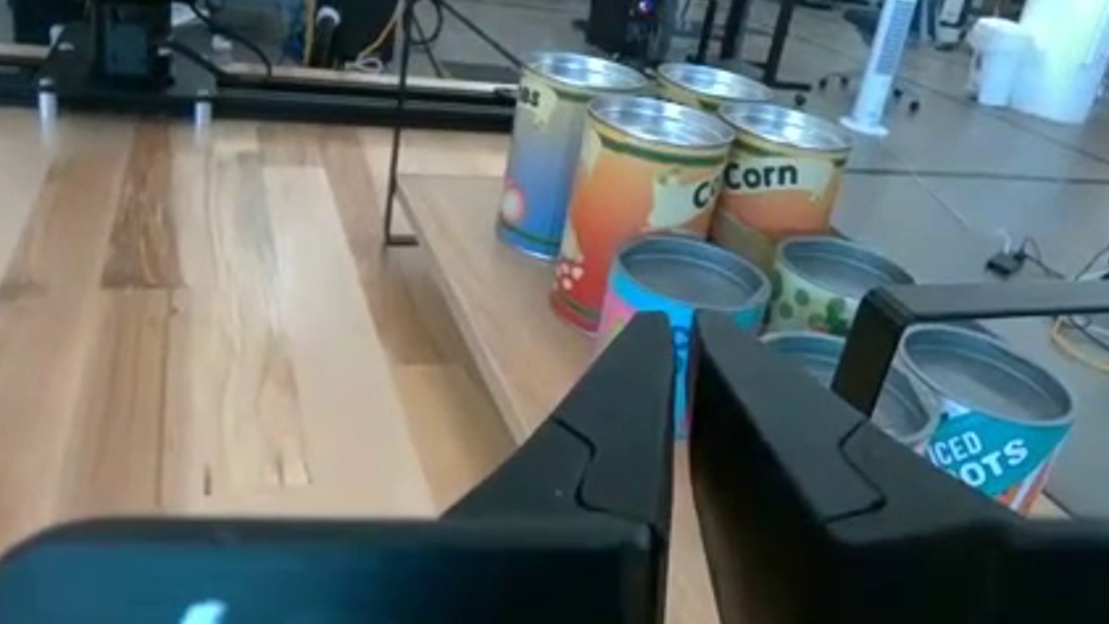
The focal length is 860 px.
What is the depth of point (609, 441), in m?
0.069
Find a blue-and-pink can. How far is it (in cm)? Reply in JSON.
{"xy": [678, 277], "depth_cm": 35.3}
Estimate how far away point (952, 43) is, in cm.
468.5
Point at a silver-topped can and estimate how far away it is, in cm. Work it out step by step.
Position in the image: (567, 80)
Edges: (499, 236), (595, 58)
Apparent size = sqrt((595 - 499)^2 + (236 - 58)^2) = 202 px
True size: about 11.4 cm
Depth = focal length * true size / apparent size = 860 * 11.4 / 202 = 48.5 cm
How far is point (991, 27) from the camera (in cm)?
440.3
